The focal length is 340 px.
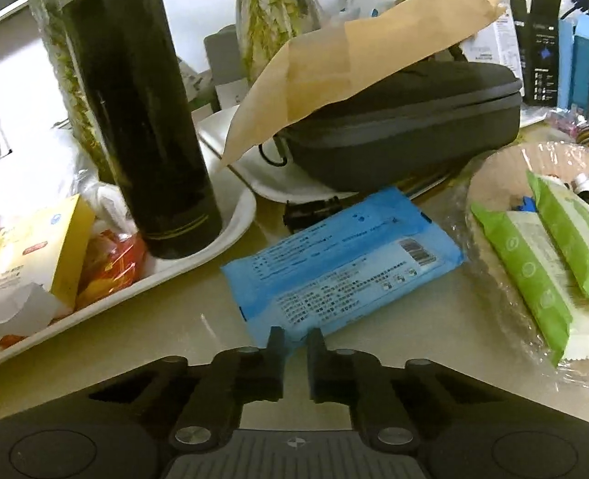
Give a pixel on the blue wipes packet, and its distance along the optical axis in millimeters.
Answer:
[342, 262], 180 millimeters

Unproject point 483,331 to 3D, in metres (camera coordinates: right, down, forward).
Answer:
(0.093, 0.044, 0.148)

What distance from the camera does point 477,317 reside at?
6.11 inches

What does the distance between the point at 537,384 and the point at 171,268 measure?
20.9 cm

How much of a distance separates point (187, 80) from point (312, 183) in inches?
19.42

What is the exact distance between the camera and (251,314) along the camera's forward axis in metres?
0.17

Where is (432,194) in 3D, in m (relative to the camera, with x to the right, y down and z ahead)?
(0.096, -0.032, 0.226)

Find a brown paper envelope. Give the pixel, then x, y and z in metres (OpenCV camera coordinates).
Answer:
(346, 69), at (0.030, -0.099, 0.182)

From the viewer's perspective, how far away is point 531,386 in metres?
0.12

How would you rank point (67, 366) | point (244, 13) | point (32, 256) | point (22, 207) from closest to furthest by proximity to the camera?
point (67, 366), point (32, 256), point (22, 207), point (244, 13)

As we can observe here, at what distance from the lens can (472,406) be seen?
6.3 centimetres

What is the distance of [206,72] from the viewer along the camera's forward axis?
2.086ft

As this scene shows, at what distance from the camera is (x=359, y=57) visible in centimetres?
18.2

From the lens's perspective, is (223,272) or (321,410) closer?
(321,410)

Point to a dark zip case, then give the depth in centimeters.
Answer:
[406,128], 19.2 centimeters

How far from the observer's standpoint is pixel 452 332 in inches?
6.00

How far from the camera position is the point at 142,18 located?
146 mm

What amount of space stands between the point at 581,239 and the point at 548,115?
0.999ft

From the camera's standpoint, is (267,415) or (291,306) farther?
(291,306)

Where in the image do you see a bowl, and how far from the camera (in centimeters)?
[502, 170], 20.8 centimeters

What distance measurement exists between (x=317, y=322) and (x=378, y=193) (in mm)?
99
